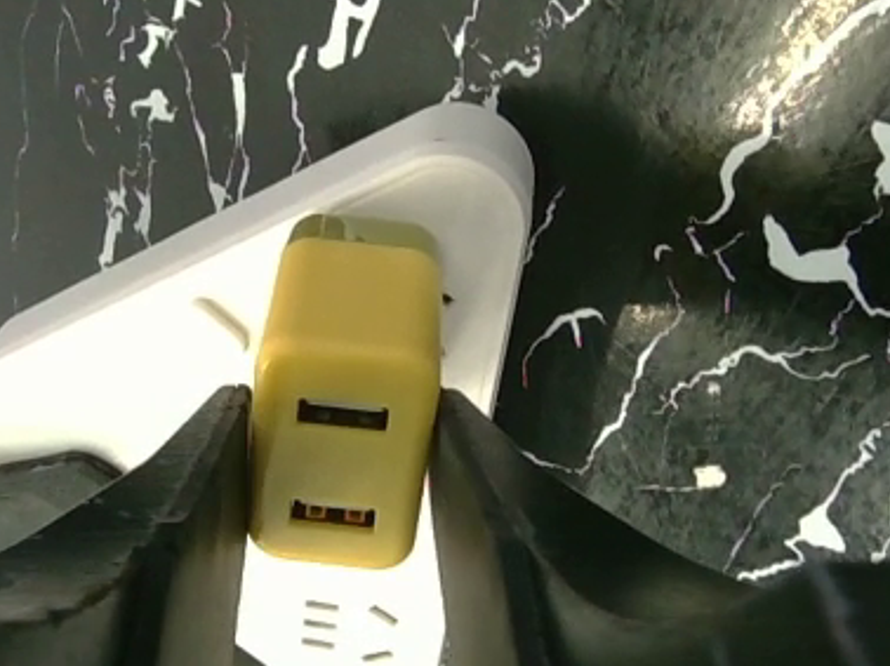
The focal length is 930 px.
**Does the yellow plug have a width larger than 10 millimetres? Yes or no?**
Yes.

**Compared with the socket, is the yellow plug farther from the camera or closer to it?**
closer

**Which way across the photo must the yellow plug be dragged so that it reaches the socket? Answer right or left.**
left

